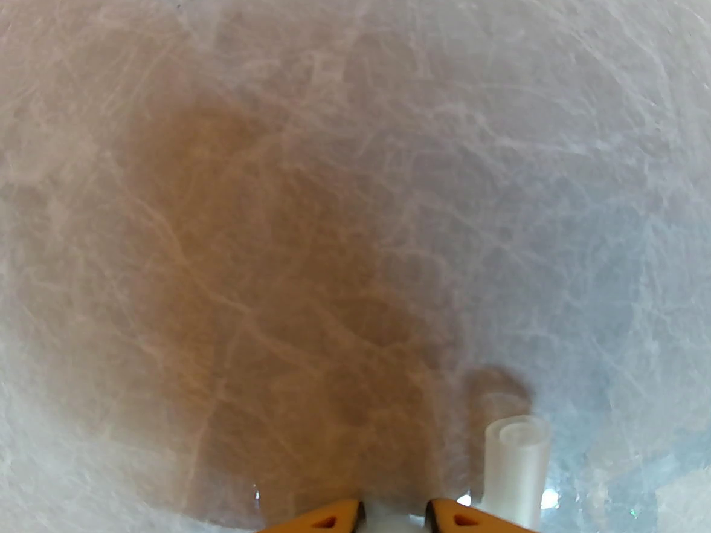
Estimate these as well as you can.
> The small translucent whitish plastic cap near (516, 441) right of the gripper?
Yes
